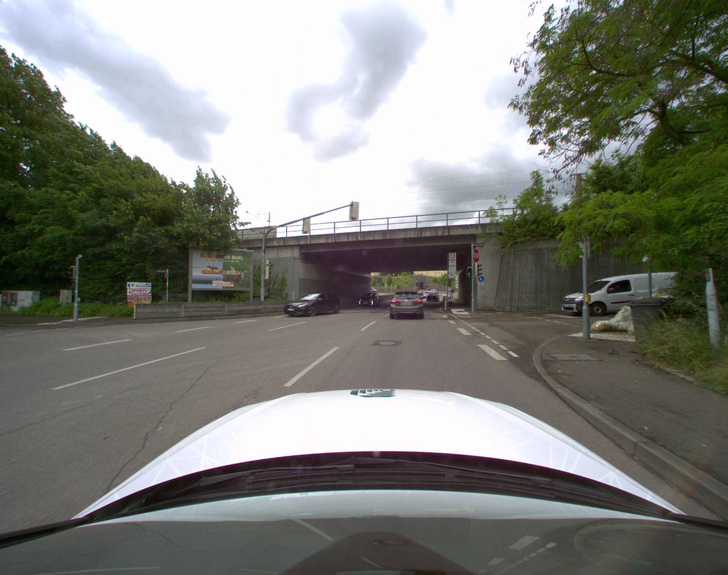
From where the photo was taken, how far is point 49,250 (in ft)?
59.5

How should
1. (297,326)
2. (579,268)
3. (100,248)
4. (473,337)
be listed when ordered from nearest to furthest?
(473,337)
(297,326)
(579,268)
(100,248)

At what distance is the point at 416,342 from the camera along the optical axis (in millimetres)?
7732

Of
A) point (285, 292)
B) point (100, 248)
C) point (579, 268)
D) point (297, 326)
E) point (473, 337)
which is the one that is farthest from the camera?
point (285, 292)

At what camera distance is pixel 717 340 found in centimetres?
452

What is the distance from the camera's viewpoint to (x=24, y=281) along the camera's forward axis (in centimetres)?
2109

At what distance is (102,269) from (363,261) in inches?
842

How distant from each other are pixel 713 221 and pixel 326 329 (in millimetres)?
9953

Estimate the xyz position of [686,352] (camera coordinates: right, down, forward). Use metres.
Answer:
(5.38, 1.12, 4.63)

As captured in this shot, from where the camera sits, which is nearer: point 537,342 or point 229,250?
point 537,342

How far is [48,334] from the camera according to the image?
10.3m

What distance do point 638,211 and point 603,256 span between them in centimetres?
1289

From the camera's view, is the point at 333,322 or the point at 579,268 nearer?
the point at 333,322

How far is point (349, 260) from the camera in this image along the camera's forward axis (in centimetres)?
2967

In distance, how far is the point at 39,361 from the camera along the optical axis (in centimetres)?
599

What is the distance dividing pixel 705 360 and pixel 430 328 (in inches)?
259

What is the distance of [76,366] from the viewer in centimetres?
551

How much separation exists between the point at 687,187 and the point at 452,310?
13.5 metres

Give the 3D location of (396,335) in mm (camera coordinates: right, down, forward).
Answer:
(889, 1599, 8829)

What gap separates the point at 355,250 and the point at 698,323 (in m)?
19.9

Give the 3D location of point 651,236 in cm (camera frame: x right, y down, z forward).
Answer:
(573, -99, 553)

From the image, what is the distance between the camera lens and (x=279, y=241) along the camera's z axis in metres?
24.0
